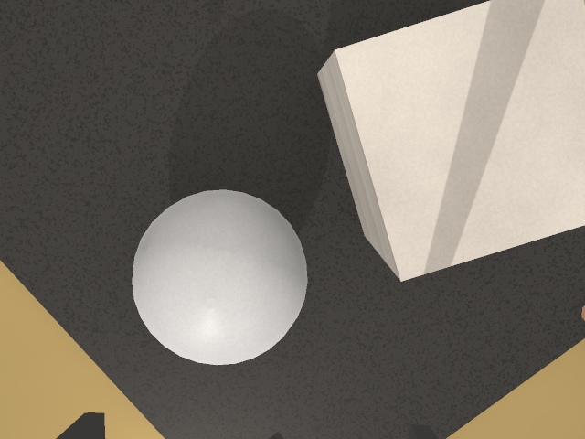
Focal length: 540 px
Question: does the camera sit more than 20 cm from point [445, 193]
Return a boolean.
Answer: false

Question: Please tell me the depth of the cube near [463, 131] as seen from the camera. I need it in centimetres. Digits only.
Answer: 14.0

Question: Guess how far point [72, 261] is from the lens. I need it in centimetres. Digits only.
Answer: 20.7

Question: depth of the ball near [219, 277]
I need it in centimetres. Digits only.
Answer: 15.2

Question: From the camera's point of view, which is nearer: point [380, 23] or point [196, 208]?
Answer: point [196, 208]

